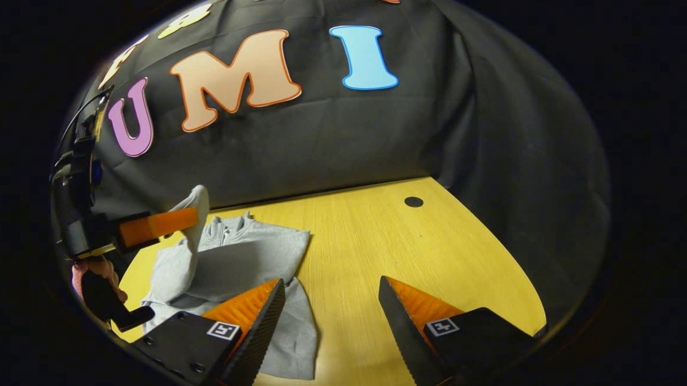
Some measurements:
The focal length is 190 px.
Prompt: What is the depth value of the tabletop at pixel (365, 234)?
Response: ~41.5 centimeters.

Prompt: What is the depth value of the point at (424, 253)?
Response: ~34.2 centimeters.

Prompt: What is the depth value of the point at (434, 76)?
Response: ~47.7 centimeters.

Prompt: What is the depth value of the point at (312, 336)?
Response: ~20.0 centimeters.

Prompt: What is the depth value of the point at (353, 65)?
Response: ~44.6 centimeters.

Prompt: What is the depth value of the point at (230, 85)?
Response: ~38.3 centimeters.

